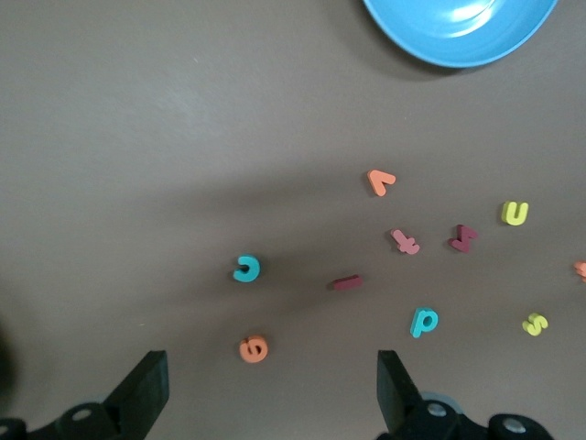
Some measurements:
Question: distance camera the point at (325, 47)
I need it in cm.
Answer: 30.0 cm.

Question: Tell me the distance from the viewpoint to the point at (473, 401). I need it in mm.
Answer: 409 mm.

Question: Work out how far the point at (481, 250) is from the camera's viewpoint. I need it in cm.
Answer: 36.9 cm.

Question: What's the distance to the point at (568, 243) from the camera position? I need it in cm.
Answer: 38.7 cm.

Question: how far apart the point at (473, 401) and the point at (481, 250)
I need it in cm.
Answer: 18.3 cm.

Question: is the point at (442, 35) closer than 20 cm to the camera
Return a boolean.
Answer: False

